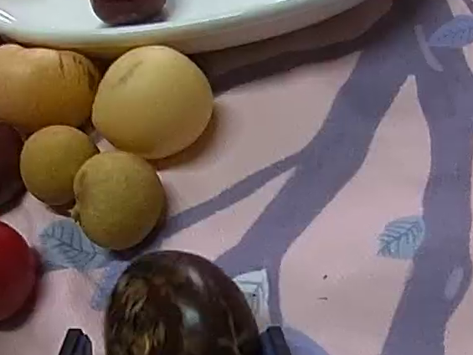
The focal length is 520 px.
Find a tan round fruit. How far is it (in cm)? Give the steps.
Location: (56, 151)
Opposite edges: (36, 198), (71, 126)
Size in the image = √((71 - 36)² + (198 - 126)²) = 80 px
Physical size ≈ 2.5 cm
Distance = focal length × physical size / size in the image = 520 × 2.5 / 80 = 16.2 cm
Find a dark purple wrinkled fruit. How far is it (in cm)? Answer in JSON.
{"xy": [182, 332], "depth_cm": 10.6}
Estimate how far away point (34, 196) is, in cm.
16.7
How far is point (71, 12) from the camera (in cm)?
22.9
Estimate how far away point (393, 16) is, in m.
0.189
